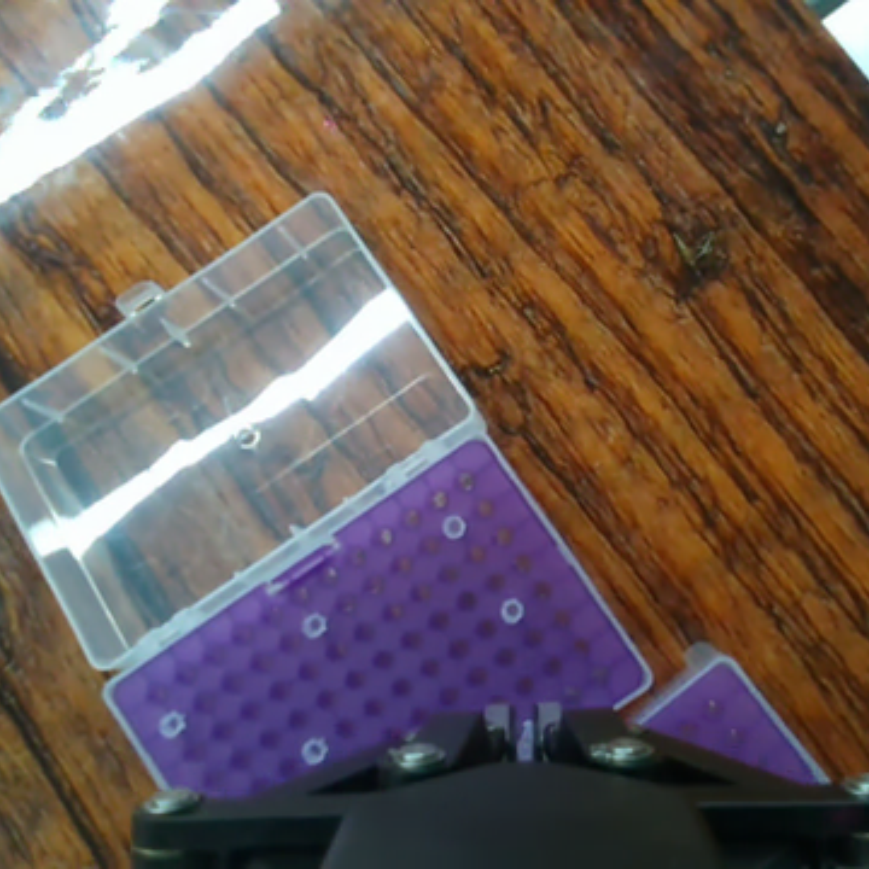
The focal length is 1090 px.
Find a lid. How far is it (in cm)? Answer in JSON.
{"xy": [175, 457], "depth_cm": 33.8}
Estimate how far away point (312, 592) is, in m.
0.29
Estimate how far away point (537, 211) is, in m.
0.34
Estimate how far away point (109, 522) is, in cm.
33.5
